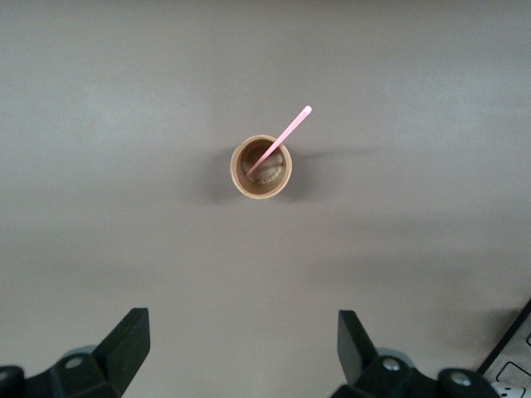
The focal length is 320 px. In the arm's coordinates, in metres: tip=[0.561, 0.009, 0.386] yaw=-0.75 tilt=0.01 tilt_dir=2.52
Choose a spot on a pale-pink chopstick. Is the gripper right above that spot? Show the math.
Pale-pink chopstick: pixel (304, 112)
Spot straight below the gripper: (261, 208)
Error right in the picture ≈ 0.051 m
Error up in the picture ≈ 0.131 m
Picture right, in the arm's axes = (cos(yaw), sin(yaw)) = (cos(-0.75), sin(-0.75)) = (0.732, -0.682)
Picture up, in the arm's axes = (-sin(yaw), cos(yaw)) = (0.682, 0.732)
Move = error right * picture right + error up * picture up = 0.051 * (0.732, -0.682) + 0.131 * (0.682, 0.732) = (0.127, 0.061) m
Target = tip + move = (0.561, 0.009) + (0.127, 0.061) = (0.688, 0.070) m
Distance to move = sqrt(0.127^2 + 0.061^2) = 0.141 m
Lined up (within 0.02 m)? 0.141 >= 0.02, so no
